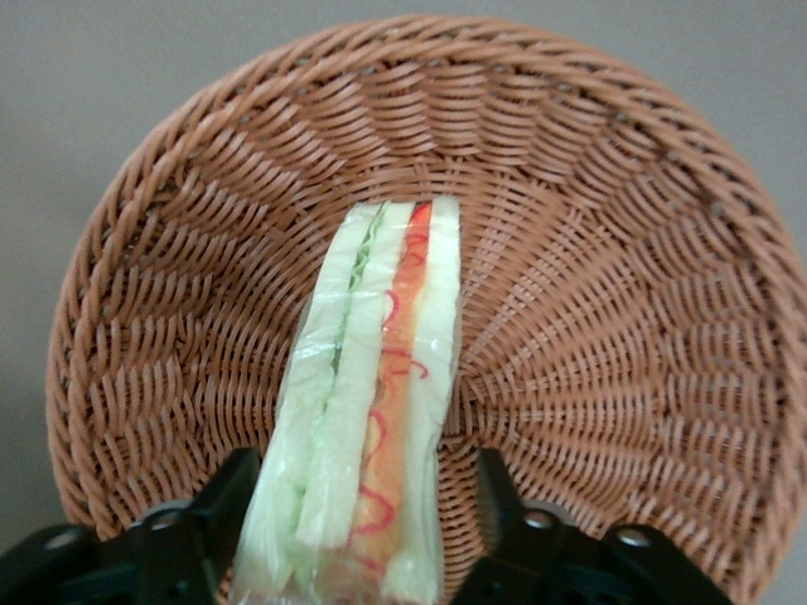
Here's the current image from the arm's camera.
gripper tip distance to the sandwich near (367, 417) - 0.04 m
